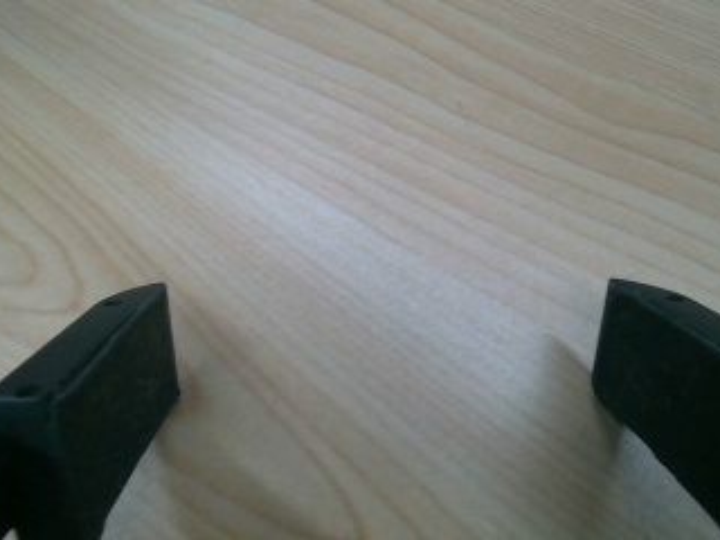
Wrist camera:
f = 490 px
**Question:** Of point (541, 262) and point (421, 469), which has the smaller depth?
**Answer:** Point (421, 469).

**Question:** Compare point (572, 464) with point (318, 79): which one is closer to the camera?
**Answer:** Point (572, 464).

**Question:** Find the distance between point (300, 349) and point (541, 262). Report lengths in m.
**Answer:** 0.059m.

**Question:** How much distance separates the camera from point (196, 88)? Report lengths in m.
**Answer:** 0.138m.

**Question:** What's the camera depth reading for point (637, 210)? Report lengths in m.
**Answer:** 0.123m.

